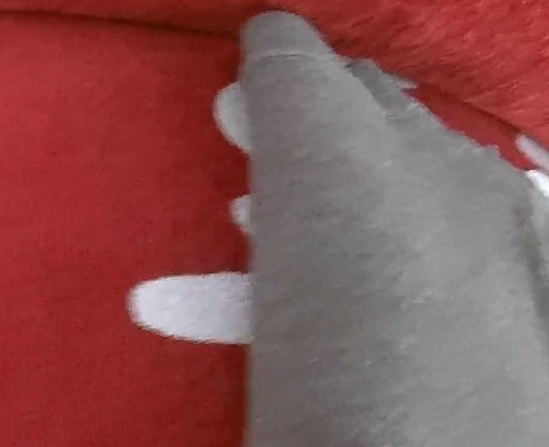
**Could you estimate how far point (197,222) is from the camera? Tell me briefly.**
18.5 cm, roughly.

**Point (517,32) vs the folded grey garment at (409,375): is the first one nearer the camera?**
no

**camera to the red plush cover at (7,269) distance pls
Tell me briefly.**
Roughly 15.0 cm.

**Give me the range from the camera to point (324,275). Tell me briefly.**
The depth is 15.1 cm.

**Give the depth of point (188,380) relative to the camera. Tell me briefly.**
About 16.1 cm from the camera.

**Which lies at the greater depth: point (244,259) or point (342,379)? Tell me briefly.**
My answer is point (244,259).

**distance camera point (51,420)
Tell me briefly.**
It's 13.7 cm away.

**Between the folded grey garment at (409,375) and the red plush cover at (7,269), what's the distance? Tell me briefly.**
Somewhere around 14.5 cm.

